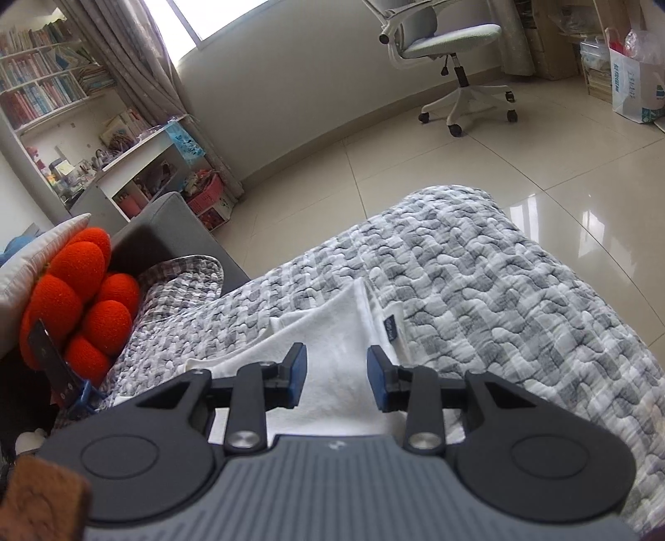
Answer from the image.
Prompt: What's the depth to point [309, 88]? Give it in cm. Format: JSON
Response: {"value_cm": 168.2}

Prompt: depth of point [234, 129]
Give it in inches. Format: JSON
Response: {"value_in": 71.0}

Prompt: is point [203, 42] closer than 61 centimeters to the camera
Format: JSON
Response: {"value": false}

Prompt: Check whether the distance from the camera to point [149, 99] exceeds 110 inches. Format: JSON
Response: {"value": false}

